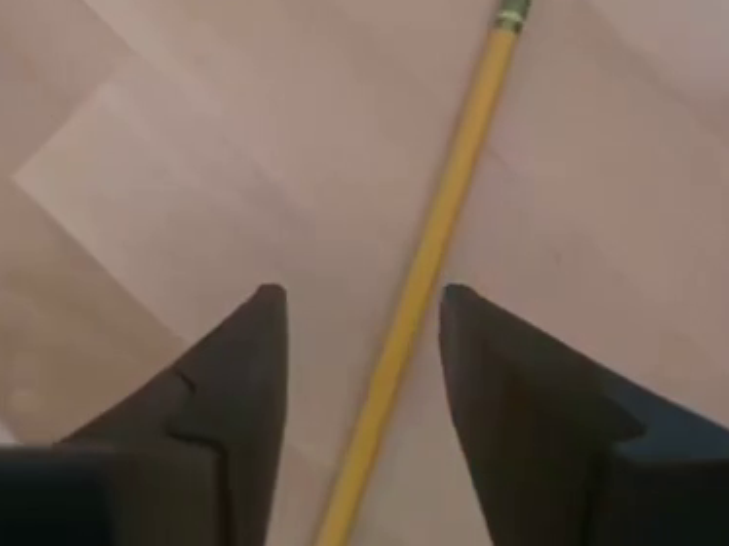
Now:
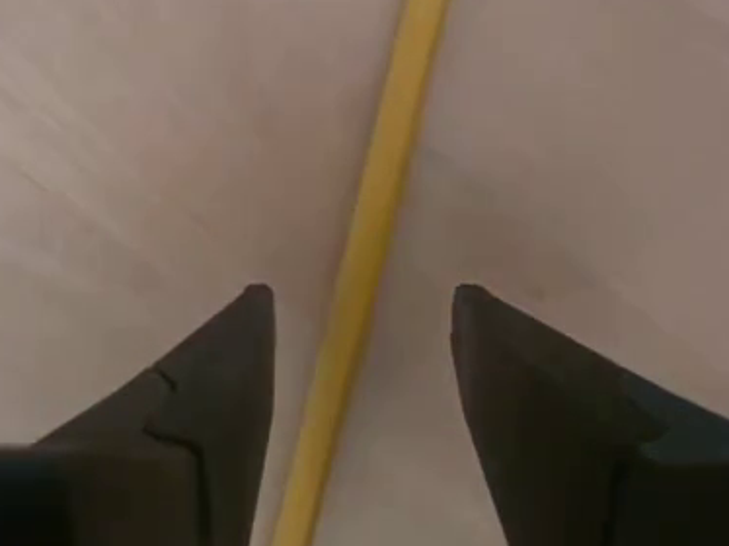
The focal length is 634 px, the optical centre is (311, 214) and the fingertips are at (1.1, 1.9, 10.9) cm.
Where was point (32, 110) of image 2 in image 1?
[229, 102]
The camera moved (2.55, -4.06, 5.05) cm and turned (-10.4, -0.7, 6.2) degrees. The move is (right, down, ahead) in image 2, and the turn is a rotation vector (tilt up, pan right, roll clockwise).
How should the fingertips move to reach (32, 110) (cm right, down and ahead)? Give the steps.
Same point in image 1: (229, 102)
Lens distortion: small
Without the rotation = (229, 102) rotated by (10.4, 0.7, -6.2) degrees = (214, -12)
Shift in x = 214 - 32 = 182 px
Pixels from centre = 214 - 311 = -97 px
Depth = (focal length · move right - pixels from centre · move ahead) / shift = (634 · 2.55 - (-97) · 5.05) / 182 = (1616.7 - (-489.85)) / 182 = 2106.55 / 182 = 11.6 cm
Right of the camera = (x - centre x) · depth / focal length = (32 - 311) · 11.6 / 634 = -5.1 cm
Down from the camera = (y - centre y) · depth / focal length = (110 - 214) · 11.6 / 634 = -1.9 cm
Offset = (right, down, depth) - fingertips = (-5.1, -1.9, 11.6) - (1.1, 1.9, 10.9) = (-6.2, -3.8, 0.7) cm
If I closed now, would that point be between the fingertips? no
